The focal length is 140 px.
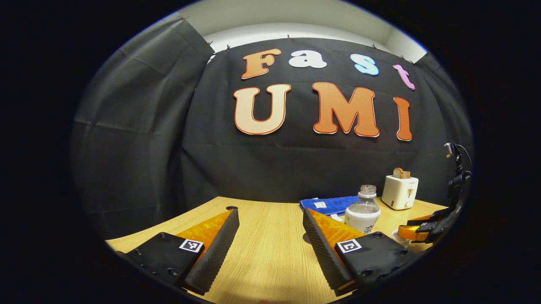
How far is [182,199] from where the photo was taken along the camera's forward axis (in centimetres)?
68.6

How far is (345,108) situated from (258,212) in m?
0.685

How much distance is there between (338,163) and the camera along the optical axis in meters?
0.592

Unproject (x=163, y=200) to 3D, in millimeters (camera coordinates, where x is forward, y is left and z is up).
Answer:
(528, 581, -283)

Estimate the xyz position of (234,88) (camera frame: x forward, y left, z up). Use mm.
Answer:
(708, 214, 458)

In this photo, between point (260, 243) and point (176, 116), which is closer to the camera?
point (260, 243)

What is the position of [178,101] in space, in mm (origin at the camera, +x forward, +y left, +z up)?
(630, 563, 371)

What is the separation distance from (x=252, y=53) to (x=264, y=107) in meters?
0.563

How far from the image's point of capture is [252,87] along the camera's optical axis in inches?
27.10

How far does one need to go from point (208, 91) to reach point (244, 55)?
0.419m

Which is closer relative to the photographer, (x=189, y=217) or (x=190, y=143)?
(x=189, y=217)

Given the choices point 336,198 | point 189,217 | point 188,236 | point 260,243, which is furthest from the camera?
point 336,198

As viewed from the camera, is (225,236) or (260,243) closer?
(225,236)

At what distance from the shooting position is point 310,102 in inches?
24.08

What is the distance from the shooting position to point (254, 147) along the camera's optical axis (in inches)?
26.30

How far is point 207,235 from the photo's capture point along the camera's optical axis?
0.269 feet

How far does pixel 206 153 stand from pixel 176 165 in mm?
218

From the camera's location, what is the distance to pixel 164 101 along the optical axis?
526 millimetres

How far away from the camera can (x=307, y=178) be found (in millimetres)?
629

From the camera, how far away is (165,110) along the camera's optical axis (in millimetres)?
556

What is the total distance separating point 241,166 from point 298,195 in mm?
336

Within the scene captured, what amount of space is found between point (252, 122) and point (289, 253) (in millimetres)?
645

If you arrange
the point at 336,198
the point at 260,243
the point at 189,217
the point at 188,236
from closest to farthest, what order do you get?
the point at 188,236 → the point at 260,243 → the point at 189,217 → the point at 336,198
